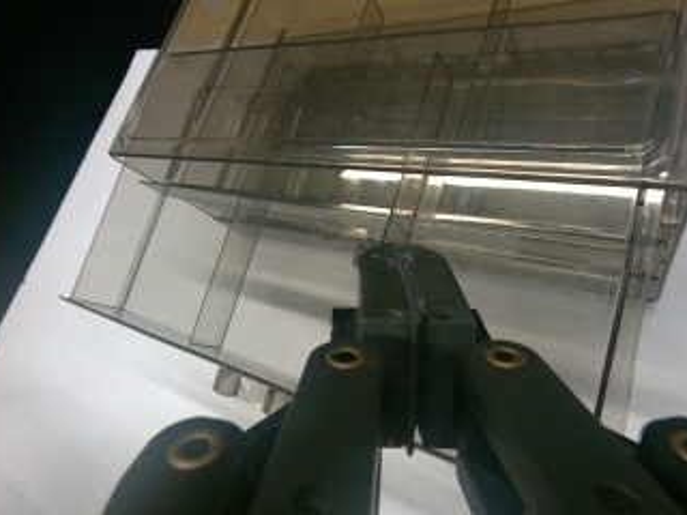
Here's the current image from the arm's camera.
Prompt: Which is nearer to us in this shot, the spot at [546, 342] or the open drawer at pixel [258, 290]? Not visible? Then just say "missing".
Response: the spot at [546, 342]

